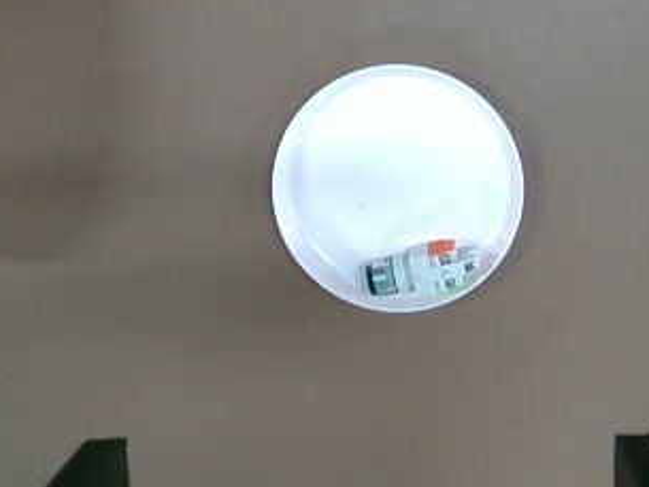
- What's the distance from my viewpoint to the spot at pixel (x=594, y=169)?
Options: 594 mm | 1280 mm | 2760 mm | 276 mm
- 594 mm
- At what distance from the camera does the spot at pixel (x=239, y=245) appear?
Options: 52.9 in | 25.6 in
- 25.6 in
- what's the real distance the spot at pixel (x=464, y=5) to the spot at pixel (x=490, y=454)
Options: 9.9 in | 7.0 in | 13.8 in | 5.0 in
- 13.8 in
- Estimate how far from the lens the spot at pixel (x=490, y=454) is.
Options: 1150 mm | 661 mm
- 661 mm
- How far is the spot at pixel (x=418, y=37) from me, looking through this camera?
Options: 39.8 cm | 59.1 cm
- 59.1 cm
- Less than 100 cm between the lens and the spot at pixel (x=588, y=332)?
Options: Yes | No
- Yes
